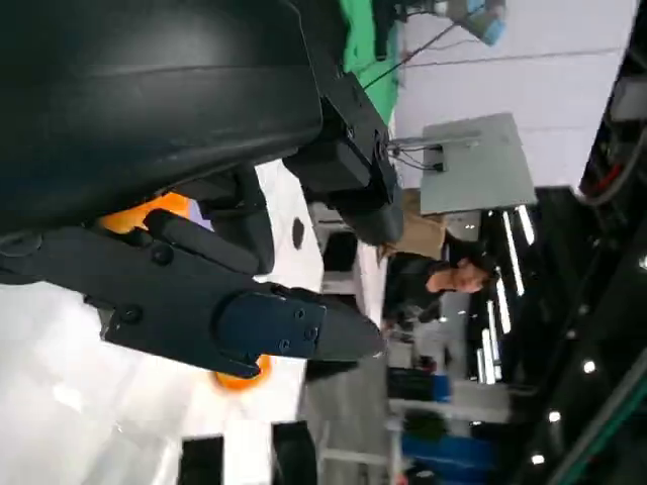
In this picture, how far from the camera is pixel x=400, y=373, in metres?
5.56 m
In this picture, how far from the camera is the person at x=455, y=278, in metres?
1.98 m
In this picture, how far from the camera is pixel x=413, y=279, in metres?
2.07 m
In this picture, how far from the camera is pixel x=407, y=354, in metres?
5.82 m
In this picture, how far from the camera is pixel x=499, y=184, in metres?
1.27 m
